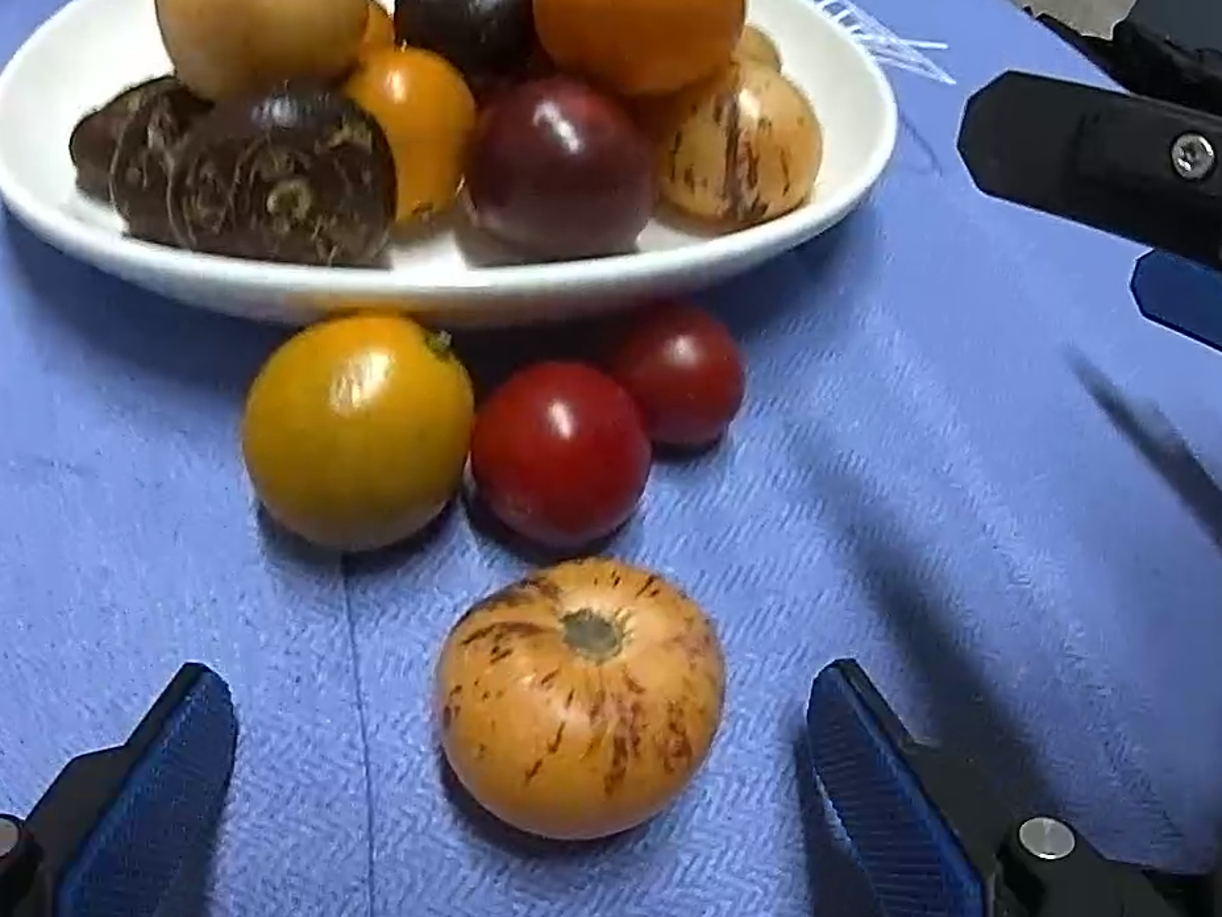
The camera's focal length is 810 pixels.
Measured along the camera's axes, the move that sends the plain yellow fruit at (361, 414) to where the white plate at (98, 45) is comes to 11 cm left, 12 cm up and 9 cm forward.
To reach the white plate at (98, 45), the red tomato at (558, 455) would have to move horizontally in the image, toward the left.
In image terms, the vertical direction the red tomato at (558, 455) must move to reach the white plate at (98, 45) is up.
the white plate at (98, 45) is the destination; in depth from the camera, the red tomato at (558, 455) goes farther
